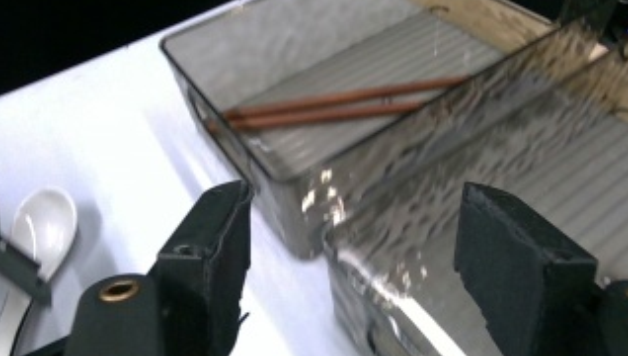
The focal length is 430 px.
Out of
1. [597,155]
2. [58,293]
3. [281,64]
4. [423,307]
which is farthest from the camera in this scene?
[281,64]

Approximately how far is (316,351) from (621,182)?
21.1 centimetres

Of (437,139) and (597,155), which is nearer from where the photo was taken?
(437,139)

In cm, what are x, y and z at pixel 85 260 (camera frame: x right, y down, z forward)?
(-14.3, 5.1, 26.7)

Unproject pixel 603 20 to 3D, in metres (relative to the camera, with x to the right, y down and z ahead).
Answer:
(0.186, -0.101, 0.276)

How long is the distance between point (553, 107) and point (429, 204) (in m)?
0.088

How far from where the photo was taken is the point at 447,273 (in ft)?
0.777

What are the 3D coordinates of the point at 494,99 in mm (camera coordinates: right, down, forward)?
(107, -46, 255)

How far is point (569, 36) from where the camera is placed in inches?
10.25

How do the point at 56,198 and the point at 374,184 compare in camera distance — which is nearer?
the point at 374,184

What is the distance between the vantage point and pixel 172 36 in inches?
10.94

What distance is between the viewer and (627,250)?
0.235m

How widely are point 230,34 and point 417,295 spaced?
213 mm

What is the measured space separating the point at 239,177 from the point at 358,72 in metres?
0.151

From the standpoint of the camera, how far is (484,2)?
0.364 m

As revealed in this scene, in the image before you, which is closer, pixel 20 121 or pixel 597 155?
pixel 597 155

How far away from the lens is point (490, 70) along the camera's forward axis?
229mm

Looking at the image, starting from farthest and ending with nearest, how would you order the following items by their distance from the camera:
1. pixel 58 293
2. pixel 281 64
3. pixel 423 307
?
1. pixel 281 64
2. pixel 58 293
3. pixel 423 307

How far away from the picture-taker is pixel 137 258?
26.4 centimetres

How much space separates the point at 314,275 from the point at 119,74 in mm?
272

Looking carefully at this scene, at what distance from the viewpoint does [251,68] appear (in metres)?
0.331

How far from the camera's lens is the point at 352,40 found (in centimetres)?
37.5

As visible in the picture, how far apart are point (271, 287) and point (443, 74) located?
217 millimetres
